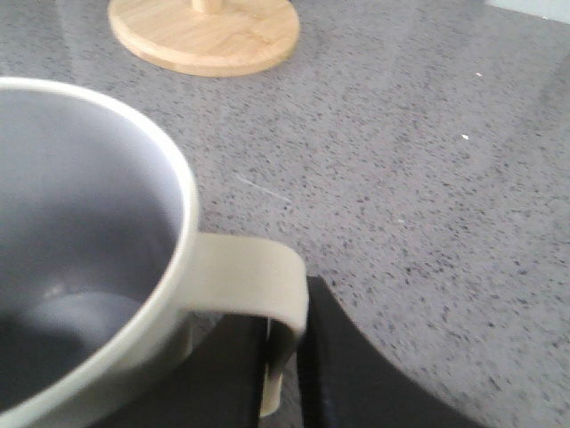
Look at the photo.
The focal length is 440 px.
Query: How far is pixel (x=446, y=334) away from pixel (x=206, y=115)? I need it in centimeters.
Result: 17.2 centimeters
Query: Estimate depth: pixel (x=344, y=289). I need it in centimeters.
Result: 19.4 centimeters
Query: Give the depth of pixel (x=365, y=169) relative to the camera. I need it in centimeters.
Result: 24.8 centimeters
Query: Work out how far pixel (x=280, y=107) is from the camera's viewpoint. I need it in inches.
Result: 10.8 inches
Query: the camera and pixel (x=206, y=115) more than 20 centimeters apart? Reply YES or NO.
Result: YES
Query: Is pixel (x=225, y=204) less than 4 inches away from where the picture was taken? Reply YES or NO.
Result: NO
